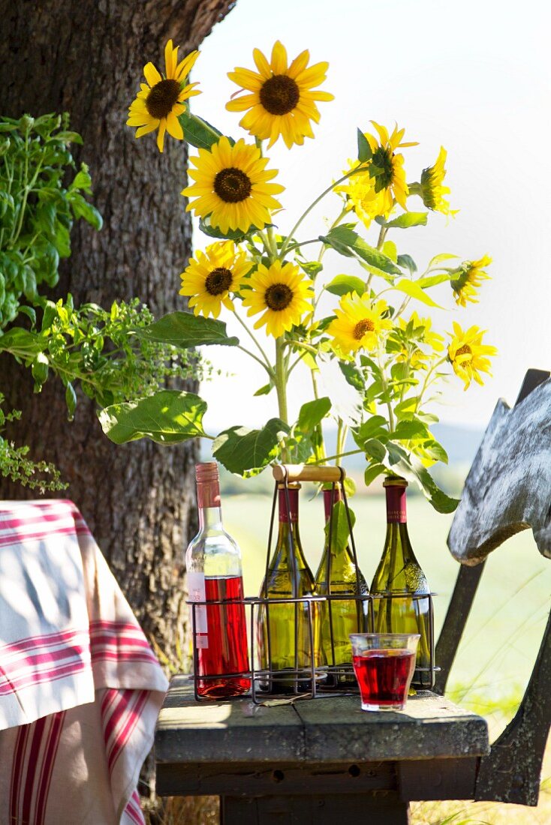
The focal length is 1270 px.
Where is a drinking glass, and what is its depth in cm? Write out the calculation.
Location: (384, 668)
Edge pixels: (383, 709), (385, 633)
Apparent span = √((385 − 383)² + (709 − 633)²) = 76 px
Actual span ≈ 9.2 cm
Depth = focal length × actual span / apparent span = 1270 × 9.2 / 76 = 153.7 cm
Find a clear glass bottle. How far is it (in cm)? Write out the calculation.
Location: (215, 588)
Edge pixels: (207, 463), (224, 697)
Apparent span = √((224 − 207)² + (697 − 463)²) = 235 px
Actual span ≈ 31.1 cm
Depth = focal length × actual span / apparent span = 1270 × 31.1 / 235 = 168.1 cm
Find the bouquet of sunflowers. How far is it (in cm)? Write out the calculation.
Location: (298, 281)
Edge pixels: (170, 40), (437, 509)
Apparent span = √((437 − 170)² + (509 − 40)²) = 540 px
Actual span ≈ 71.6 cm
Depth = focal length × actual span / apparent span = 1270 × 71.6 / 540 = 168.4 cm
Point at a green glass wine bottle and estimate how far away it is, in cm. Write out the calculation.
Location: (402, 585)
Edge pixels: (387, 478), (417, 687)
Apparent span = √((417 − 387)² + (687 − 478)²) = 211 px
Actual span ≈ 29.2 cm
Depth = focal length × actual span / apparent span = 1270 × 29.2 / 211 = 175.8 cm
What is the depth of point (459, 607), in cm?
219.6
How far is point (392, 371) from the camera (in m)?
1.775
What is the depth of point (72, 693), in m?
2.032
